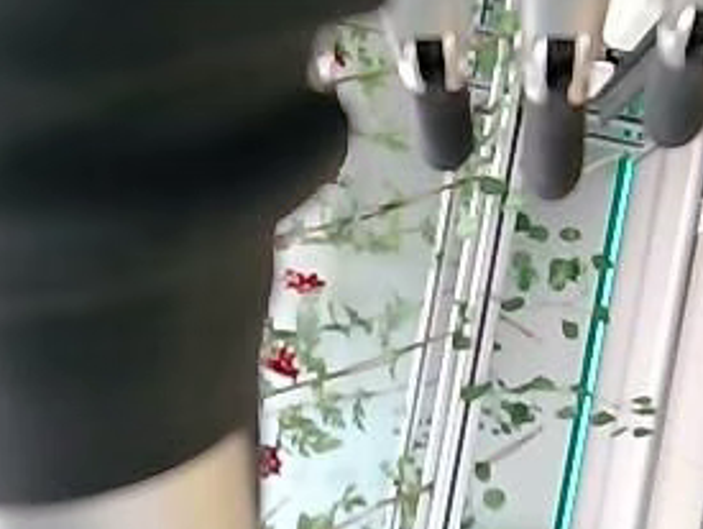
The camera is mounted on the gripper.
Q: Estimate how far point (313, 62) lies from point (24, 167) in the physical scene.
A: 2.9 cm.
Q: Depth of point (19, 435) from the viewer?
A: 7.7 cm.
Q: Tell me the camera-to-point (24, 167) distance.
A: 6.5 cm.
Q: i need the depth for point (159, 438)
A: 8.2 cm.
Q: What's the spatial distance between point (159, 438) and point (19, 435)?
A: 1.2 cm.
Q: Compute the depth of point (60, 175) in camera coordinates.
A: 6.6 cm.
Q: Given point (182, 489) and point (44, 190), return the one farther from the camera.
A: Point (182, 489).
